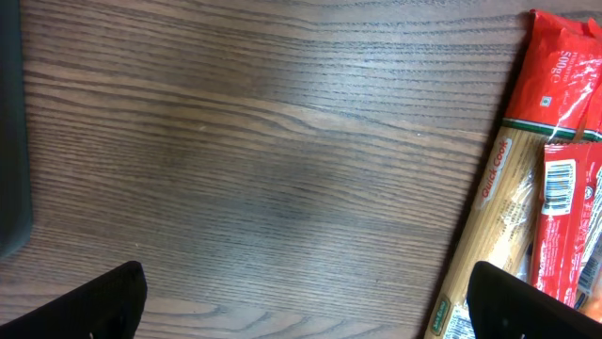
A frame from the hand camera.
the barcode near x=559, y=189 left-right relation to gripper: Right
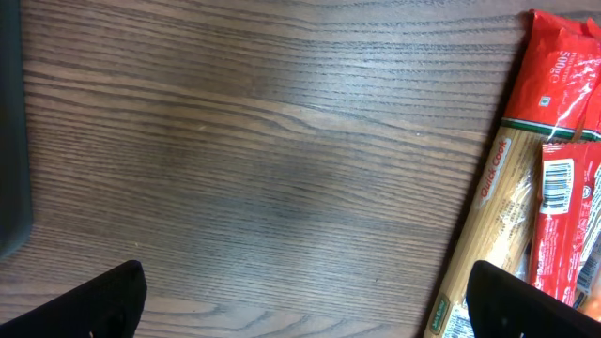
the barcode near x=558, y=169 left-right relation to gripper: Right
